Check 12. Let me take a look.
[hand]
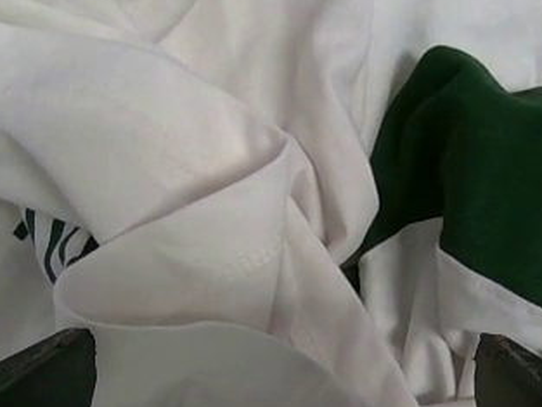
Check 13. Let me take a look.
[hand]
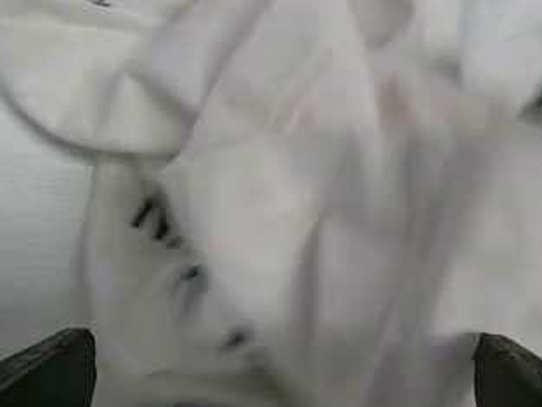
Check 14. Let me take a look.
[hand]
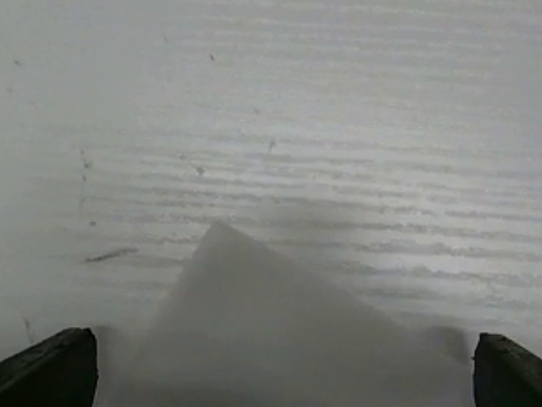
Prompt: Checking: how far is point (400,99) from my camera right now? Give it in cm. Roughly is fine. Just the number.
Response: 16

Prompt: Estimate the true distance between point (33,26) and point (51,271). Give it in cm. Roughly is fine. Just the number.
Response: 6

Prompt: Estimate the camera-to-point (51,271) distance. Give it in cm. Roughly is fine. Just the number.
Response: 16

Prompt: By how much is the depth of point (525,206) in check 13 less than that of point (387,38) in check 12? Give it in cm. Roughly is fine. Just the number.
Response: 8

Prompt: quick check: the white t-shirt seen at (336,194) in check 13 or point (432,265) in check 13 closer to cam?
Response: point (432,265) in check 13

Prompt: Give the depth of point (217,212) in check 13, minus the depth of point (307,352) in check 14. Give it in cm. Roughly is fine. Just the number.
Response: 4

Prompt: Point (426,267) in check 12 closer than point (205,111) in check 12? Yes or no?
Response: No.

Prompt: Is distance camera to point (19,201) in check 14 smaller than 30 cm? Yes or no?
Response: Yes.

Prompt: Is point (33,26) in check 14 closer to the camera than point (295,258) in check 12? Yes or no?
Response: Yes.

